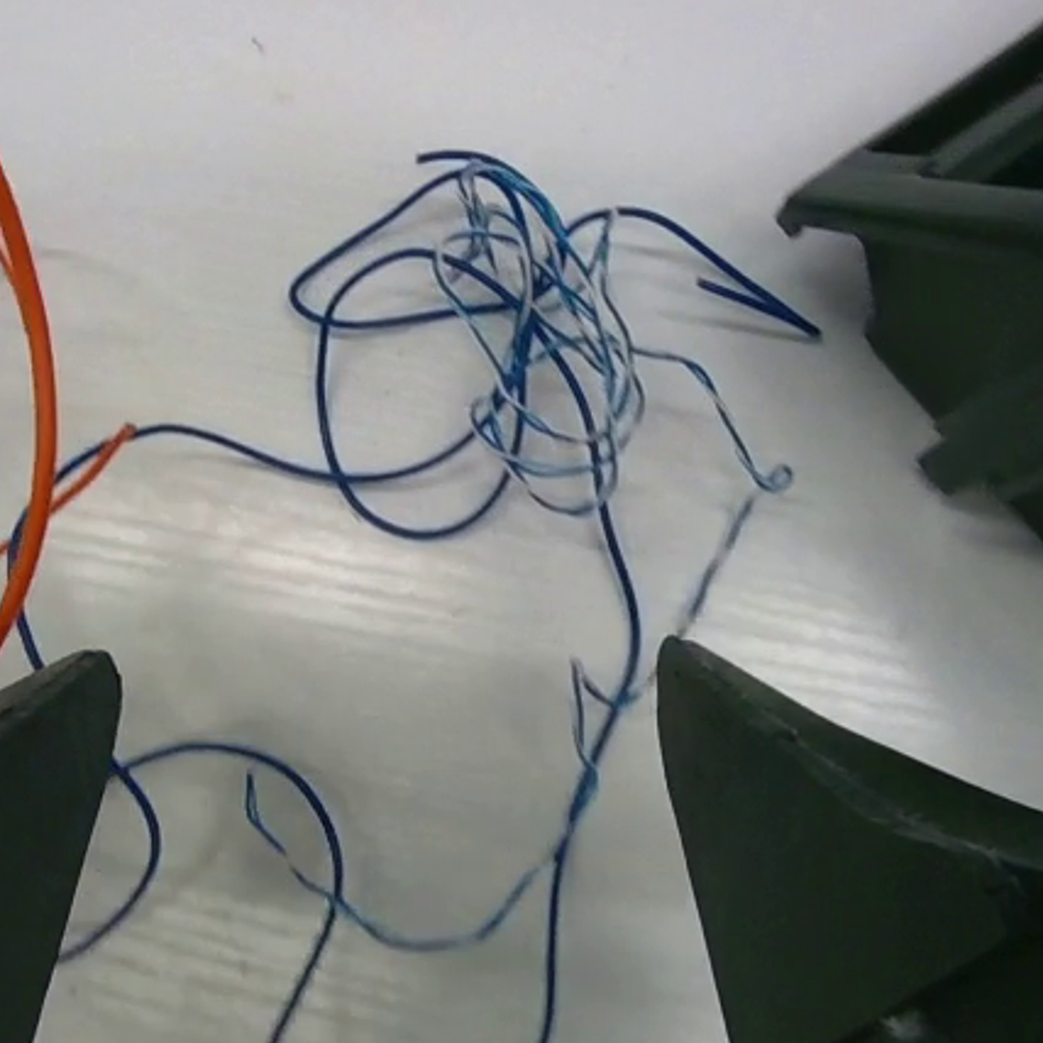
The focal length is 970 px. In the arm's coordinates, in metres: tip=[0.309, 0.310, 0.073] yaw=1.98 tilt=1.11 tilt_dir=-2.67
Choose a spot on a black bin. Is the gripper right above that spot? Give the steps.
Black bin: at (1017, 216)
Going straight down, the gripper lands at: (419, 695)
Error right in the picture ≈ 0.091 m
Error up in the picture ≈ 0.057 m
Picture right, in the arm's axes = (cos(yaw), sin(yaw)) = (cos(1.98), sin(1.98)) = (-0.398, 0.917)
Picture up, in the arm's axes = (-sin(yaw), cos(yaw)) = (-0.917, -0.398)
Move = error right * picture right + error up * picture up = 0.091 * (-0.398, 0.917) + 0.057 * (-0.917, -0.398) = (-0.088, 0.061) m
Target = tip + move = (0.309, 0.310) + (-0.088, 0.061) = (0.221, 0.371) m
Length of the move = sqrt((-0.088)^2 + 0.061^2) = 0.107 m
Lined up (within 0.02 m)? 0.107 >= 0.02, so no
